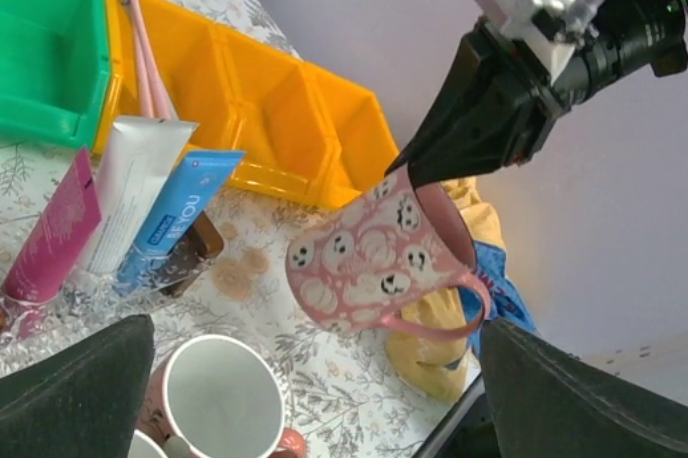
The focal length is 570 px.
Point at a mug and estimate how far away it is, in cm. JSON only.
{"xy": [387, 251], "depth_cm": 38.0}
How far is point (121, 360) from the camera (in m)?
0.127
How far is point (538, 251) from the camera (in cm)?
81.7
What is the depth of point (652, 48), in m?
0.362
